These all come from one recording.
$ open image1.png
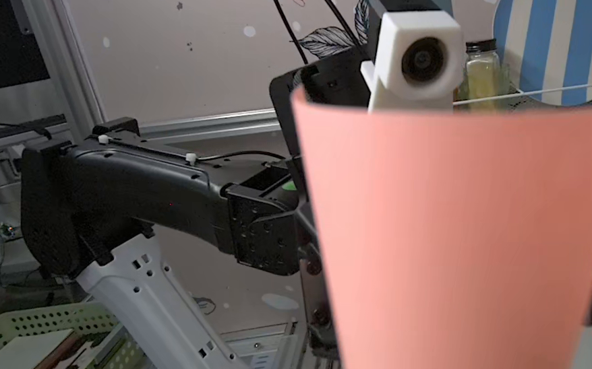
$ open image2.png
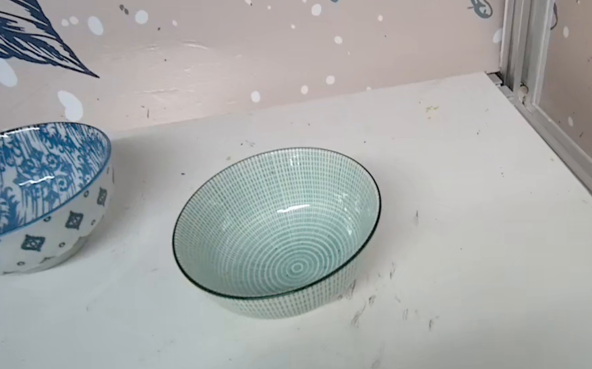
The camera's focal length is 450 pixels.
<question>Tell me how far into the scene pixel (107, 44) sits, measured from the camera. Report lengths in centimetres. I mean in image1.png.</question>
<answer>75.5</answer>
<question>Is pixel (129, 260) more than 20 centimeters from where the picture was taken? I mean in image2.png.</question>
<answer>Yes.</answer>
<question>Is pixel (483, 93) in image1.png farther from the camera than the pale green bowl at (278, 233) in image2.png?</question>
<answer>Yes.</answer>
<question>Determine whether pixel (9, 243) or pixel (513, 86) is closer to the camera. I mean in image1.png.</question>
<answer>pixel (513, 86)</answer>
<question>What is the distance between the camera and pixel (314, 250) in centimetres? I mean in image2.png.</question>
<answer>30.2</answer>
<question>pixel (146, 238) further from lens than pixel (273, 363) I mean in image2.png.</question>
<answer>Yes.</answer>
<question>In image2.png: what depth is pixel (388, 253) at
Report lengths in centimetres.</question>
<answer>30.7</answer>
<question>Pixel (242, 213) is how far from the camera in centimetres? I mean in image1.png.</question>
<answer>35.5</answer>
